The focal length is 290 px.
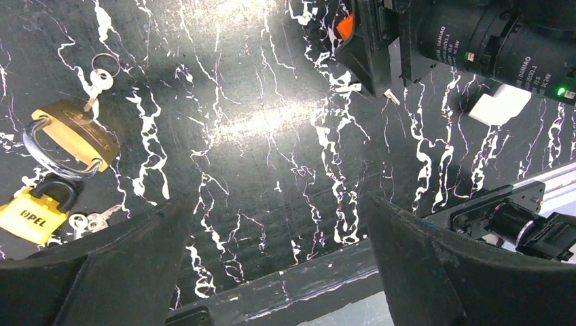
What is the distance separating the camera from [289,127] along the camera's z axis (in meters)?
0.346

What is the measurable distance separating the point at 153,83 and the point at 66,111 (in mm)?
78

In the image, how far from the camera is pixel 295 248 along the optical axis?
41.6 centimetres

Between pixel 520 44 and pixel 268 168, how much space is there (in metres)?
0.255

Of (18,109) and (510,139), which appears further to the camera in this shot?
(510,139)

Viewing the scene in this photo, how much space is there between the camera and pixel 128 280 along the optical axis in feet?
0.291

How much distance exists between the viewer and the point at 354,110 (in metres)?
0.363

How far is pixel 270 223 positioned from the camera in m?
0.387

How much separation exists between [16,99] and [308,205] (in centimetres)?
32.5

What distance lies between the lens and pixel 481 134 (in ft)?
1.444

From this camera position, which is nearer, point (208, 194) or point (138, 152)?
point (138, 152)

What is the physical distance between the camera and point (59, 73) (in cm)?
26.2

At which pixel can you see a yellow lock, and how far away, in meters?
(27, 217), 0.272 meters

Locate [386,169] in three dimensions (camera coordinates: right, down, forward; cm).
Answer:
(14.5, 0.5, 41.1)

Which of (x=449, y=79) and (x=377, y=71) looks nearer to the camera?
(x=377, y=71)

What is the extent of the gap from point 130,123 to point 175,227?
0.212m

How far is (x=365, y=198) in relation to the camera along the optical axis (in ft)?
1.375

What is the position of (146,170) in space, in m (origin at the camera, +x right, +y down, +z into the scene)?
(-0.147, 0.005, 0.316)
